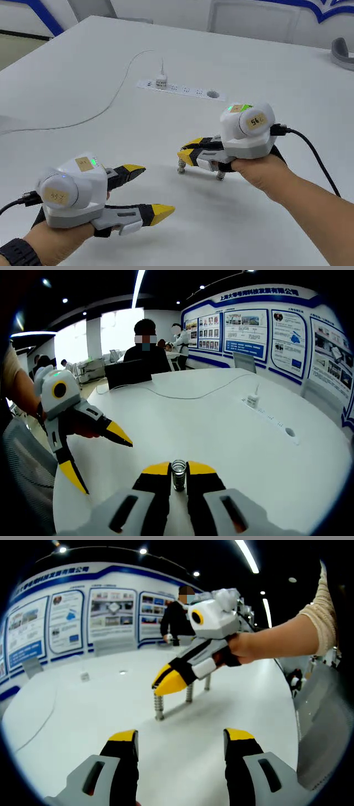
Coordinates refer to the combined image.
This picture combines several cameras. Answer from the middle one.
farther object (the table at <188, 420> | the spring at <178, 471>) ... The table.
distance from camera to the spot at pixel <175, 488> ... 14.0cm.
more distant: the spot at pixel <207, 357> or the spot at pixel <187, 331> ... The spot at pixel <187, 331>.
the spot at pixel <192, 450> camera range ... 20.9cm.
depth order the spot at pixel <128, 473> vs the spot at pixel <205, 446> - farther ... The spot at pixel <205, 446>.
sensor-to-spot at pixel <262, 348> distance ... 150.5cm.
